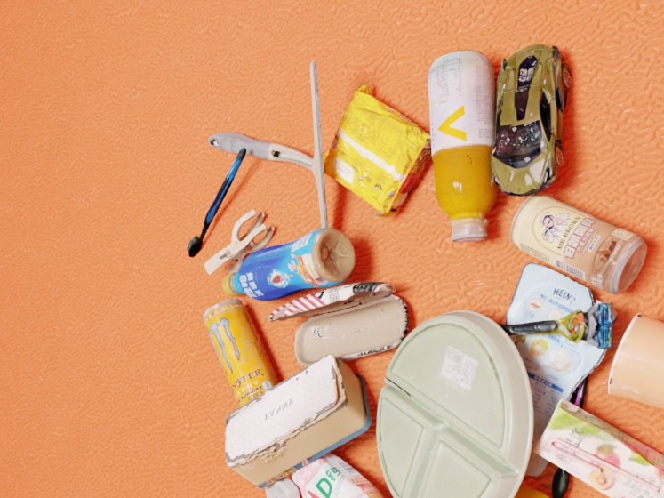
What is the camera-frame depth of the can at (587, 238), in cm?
77.1
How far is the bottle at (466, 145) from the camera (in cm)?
83.6
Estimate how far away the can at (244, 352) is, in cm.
102.1
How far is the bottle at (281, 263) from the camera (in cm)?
97.2
